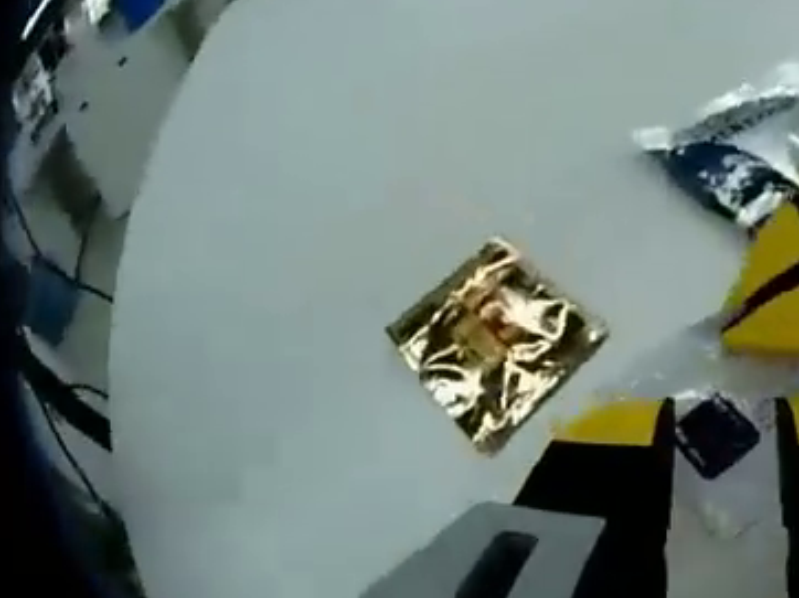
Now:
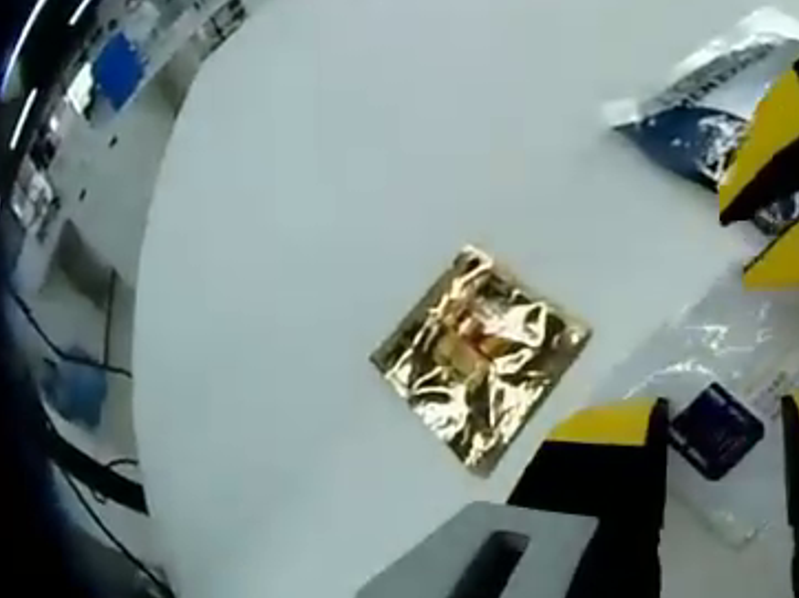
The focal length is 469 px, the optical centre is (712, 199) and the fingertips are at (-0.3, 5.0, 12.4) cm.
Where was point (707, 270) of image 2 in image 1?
[715, 294]
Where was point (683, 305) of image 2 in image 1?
[694, 320]
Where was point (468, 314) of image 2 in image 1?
[489, 301]
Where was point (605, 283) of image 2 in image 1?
[625, 290]
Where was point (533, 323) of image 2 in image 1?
[553, 318]
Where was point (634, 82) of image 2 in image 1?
[666, 112]
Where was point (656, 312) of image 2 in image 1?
[670, 322]
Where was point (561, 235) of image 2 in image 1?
[586, 241]
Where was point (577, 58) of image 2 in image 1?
[614, 79]
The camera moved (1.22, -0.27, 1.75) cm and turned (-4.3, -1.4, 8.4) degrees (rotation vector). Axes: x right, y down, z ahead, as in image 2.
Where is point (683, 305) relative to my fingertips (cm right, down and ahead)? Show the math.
Same point in image 1: (694, 320)
Lens distortion: small
With the camera's turn undone = (694, 320) rotated by (4.3, 1.4, -8.4) degrees = (721, 284)
Shift in x = 721 − 683 = 38 px
Pixels from centre = 721 − 712 = 9 px
Depth = (focal length × move right − pixels from centre × move ahead) / shift = (469 × 1.22 − 9 × 1.75) / 38 = (572.18 − 15.75) / 38 = 556.43 / 38 = 14.6 cm
Right of the camera = (x − centre x) × depth / focal length = (683 − 712) × 14.6 / 469 = -0.9 cm
Down from the camera = (y − centre y) × depth / focal length = (305 − 199) × 14.6 / 469 = 3.3 cm
From the fingertips = (right, down, depth) − fingertips = (-0.9, 3.3, 14.6) − (-0.3, 5.0, 12.4) = (-0.6, -1.7, 2.2) cm
Is that point where the fingertips would close? no
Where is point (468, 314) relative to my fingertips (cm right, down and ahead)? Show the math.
Same point in image 1: (489, 301)
Lens distortion: too large to triangulate
Estimated depth ≈ 14.5 cm
Right of the camera ≈ -8.6 cm
Down from the camera ≈ 4.0 cm
From the fingertips = (right, down, depth) − fingertips = (-8.6, 4.0, 14.5) − (-0.3, 5.0, 12.4) = (-8.3, -1.0, 2.1) cm
Is that point where the fingertips would close? no
